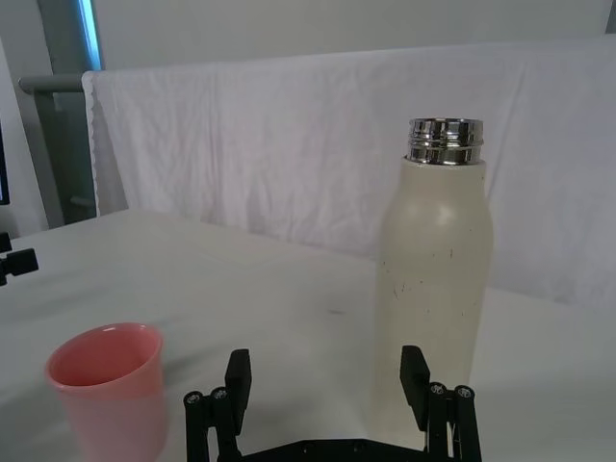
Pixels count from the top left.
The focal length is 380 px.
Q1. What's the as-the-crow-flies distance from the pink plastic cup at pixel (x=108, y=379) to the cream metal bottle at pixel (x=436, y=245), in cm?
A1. roughly 24.0cm

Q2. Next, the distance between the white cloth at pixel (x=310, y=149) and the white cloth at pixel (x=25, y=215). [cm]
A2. Straight line: 111.2cm.

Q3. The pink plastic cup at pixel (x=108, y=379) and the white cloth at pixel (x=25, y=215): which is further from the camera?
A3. I think the white cloth.

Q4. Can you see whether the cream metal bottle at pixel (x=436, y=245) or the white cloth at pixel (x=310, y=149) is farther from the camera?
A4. I'd go with the white cloth.

